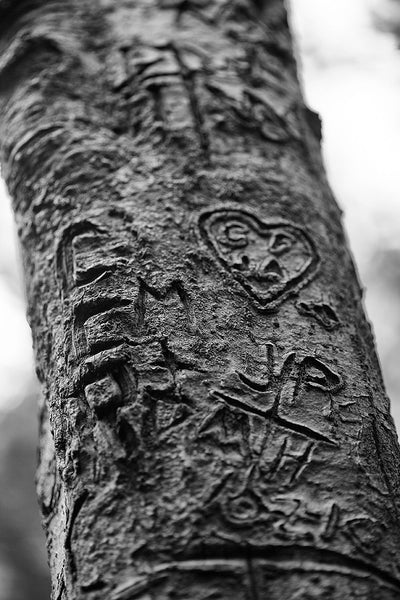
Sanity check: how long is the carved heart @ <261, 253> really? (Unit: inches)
3.7 in
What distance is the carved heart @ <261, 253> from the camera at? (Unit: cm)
104.1 cm
